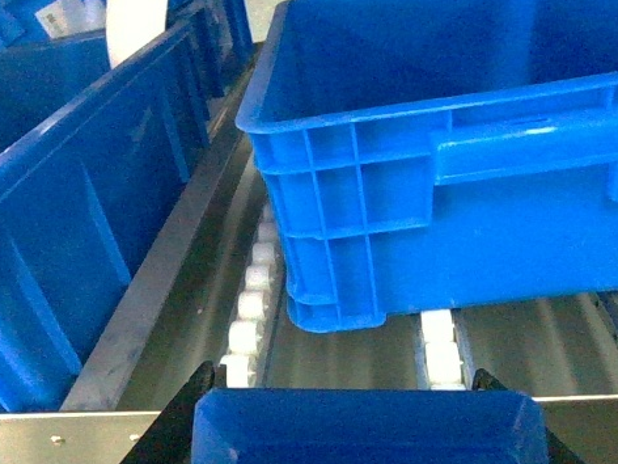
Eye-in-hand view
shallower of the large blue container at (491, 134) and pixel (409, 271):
large blue container at (491, 134)
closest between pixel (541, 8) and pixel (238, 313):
pixel (238, 313)
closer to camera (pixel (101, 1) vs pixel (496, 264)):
pixel (496, 264)
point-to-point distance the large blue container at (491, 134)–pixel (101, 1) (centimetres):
63.4
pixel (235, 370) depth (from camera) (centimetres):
37.8
